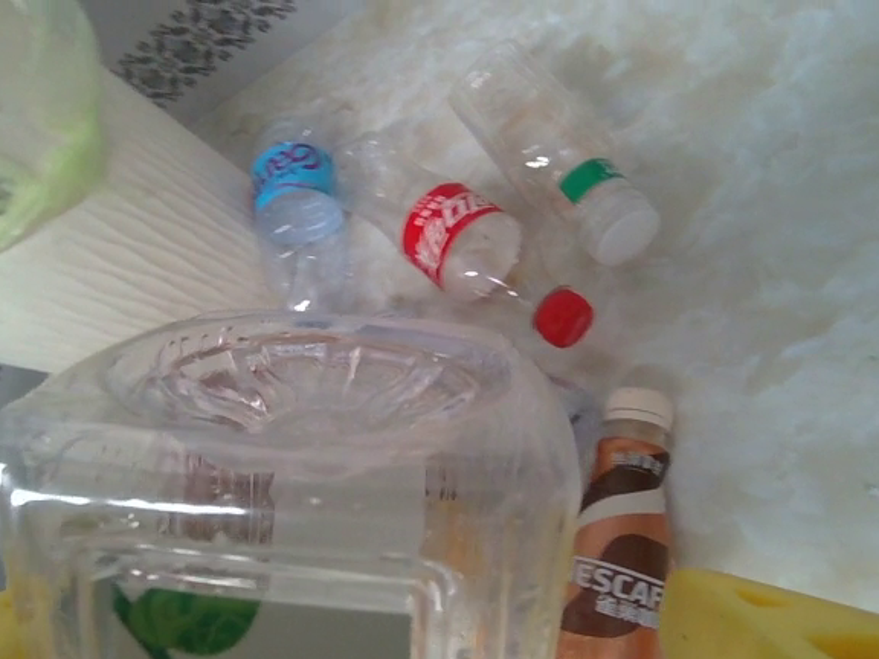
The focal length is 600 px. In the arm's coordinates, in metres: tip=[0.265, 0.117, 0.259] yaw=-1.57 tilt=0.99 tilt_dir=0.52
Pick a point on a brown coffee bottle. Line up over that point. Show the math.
Brown coffee bottle: at (620, 597)
Going straight down, the gripper lands at: (711, 595)
Error right in the image ≈ -0.026 m
Error up in the image ≈ -0.001 m
Image right, in the arm's axes = (cos(yaw), sin(yaw)) = (cos(-1.57), sin(-1.57)) = (0.001, -1.000)
Image up, in the arm's axes = (-sin(yaw), cos(yaw)) = (1.000, 0.001)
Move = error right * image right + error up * image up = -0.026 * (0.001, -1.000) + (-0.001) * (1.000, 0.001) = (-0.001, 0.026) m
New position = tip + move = (0.265, 0.117) + (-0.001, 0.026) = (0.264, 0.143) m
Length of the move = sqrt((-0.001)^2 + 0.026^2) = 0.026 m
Lined up already (within 0.02 m)? 0.026 >= 0.02, so no
